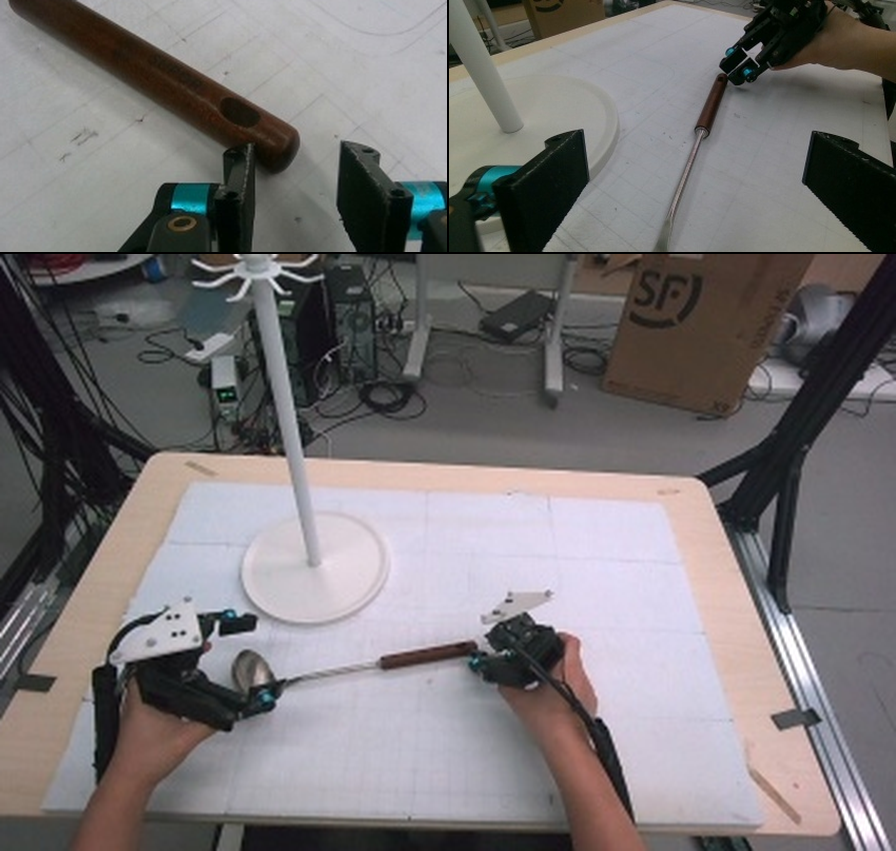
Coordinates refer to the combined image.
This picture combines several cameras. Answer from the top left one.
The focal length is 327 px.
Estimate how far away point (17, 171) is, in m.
0.113
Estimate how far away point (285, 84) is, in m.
0.130
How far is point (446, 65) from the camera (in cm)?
13.7
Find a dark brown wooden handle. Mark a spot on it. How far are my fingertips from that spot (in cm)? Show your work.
Where the fingertips would meet: pixel (289, 176), depth ≈ 11.2 cm
Dark brown wooden handle: pixel (148, 71), depth ≈ 11.4 cm
Forward = object depth - fingertip depth = 11.4 - 11.2 = 0.2 cm
Right of the fingertips ≈ -4.9 cm
Down from the fingertips ≈ -3.7 cm
Straight-line distance = sqrt(forward^2 + right^2 + down^2) = sqrt(0.2^2 + (-4.9)^2 + (-3.7)^2) = 6.1 cm
